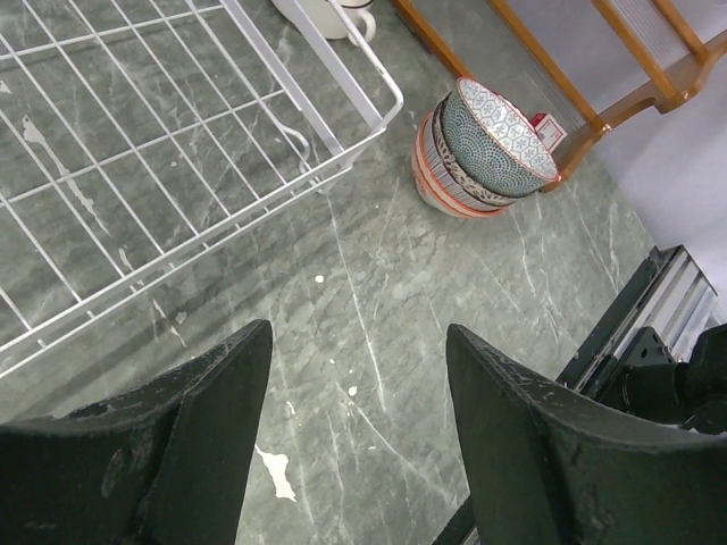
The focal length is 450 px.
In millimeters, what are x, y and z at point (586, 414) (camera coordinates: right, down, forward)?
(39, 24, 77)

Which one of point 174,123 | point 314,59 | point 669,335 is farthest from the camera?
point 669,335

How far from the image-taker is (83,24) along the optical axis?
1.130 feet

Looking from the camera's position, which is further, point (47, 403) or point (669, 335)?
point (669, 335)

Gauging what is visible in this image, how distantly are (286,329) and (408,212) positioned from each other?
17.3cm

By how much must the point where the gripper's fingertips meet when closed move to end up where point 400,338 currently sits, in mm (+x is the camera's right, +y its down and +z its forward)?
(32, 37, 241)

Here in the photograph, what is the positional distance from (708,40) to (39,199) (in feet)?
2.150

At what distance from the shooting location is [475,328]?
43.2 cm

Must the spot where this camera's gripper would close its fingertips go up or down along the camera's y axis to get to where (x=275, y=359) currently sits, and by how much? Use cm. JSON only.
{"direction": "down", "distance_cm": 4.5}

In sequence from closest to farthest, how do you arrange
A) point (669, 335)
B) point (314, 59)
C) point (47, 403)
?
point (47, 403)
point (314, 59)
point (669, 335)

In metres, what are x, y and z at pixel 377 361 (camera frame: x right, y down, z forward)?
(0.013, 0.072, 0.374)

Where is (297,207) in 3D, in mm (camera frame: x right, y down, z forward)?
(-56, -59, 383)

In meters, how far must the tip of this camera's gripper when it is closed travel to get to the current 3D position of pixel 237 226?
0.205

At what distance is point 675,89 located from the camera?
432mm

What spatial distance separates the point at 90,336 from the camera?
285mm

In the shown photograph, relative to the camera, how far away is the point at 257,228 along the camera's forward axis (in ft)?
1.182

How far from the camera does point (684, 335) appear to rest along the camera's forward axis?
59.2 cm

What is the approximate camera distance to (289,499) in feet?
1.016

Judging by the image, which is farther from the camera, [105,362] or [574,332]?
[574,332]

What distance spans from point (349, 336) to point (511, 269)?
21.3cm

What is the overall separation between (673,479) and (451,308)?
1.263 feet

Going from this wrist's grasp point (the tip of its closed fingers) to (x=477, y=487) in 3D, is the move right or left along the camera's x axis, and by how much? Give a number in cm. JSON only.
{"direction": "right", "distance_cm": 2.7}

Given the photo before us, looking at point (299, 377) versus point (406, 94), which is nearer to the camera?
point (299, 377)

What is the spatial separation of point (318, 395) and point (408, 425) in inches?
3.27

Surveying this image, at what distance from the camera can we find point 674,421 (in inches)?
17.21

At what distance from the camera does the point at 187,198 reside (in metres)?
0.341

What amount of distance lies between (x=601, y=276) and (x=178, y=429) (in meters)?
0.577
